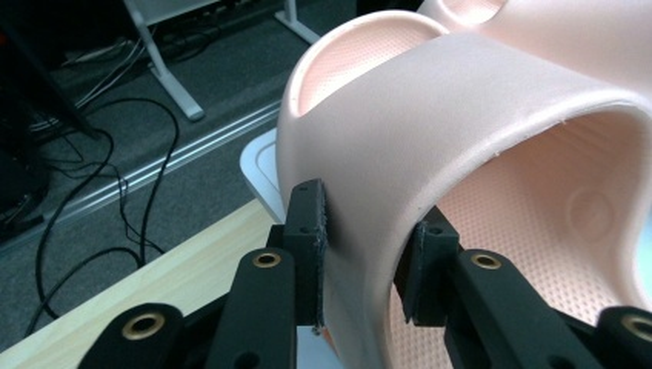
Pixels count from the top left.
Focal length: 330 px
Locate the wooden tabletop and estimate the distance from the camera (m).
(x=156, y=283), 0.358 m
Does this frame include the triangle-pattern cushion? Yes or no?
no
